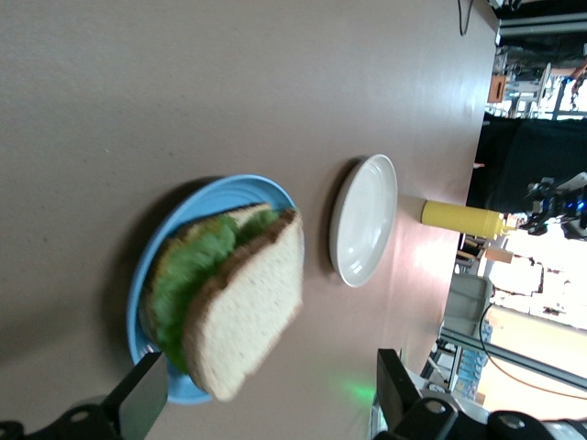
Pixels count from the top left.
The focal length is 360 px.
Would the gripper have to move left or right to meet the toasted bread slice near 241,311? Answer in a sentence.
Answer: With respect to the fingers, the toasted bread slice near 241,311 is located on the left.
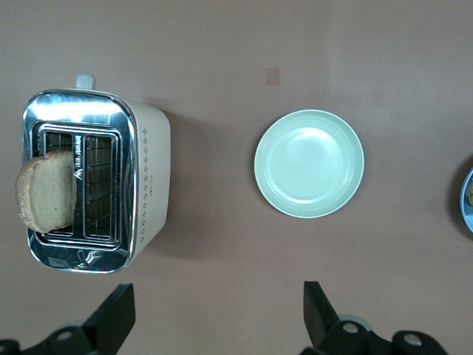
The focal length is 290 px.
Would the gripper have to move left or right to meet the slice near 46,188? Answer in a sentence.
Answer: With respect to the fingers, the slice near 46,188 is located on the left.
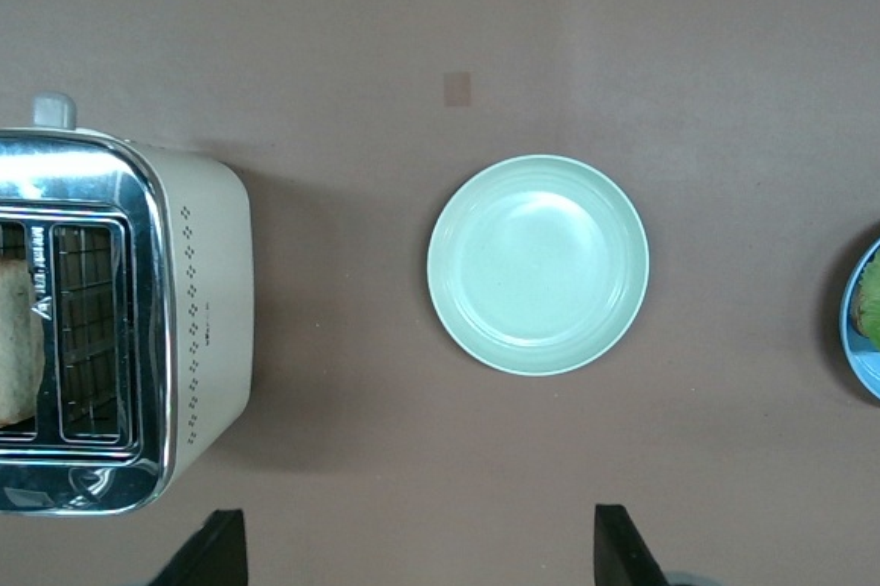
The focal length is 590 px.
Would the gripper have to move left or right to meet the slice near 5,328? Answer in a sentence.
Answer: With respect to the fingers, the slice near 5,328 is located on the left.
